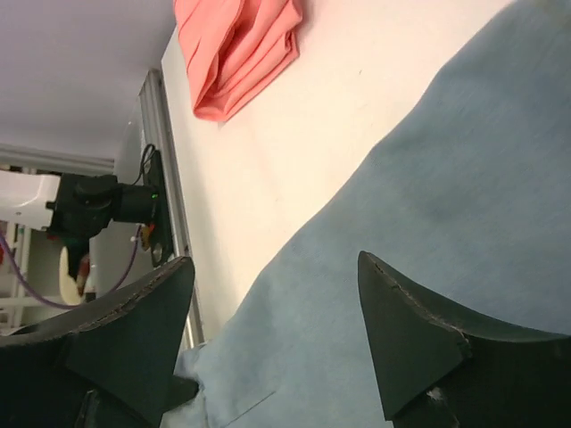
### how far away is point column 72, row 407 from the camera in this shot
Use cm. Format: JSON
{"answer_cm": 6.7}

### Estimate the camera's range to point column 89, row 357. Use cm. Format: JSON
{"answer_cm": 7.2}

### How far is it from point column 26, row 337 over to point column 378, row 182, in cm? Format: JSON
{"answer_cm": 21.4}

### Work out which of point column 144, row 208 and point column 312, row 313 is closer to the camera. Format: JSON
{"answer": "point column 312, row 313"}

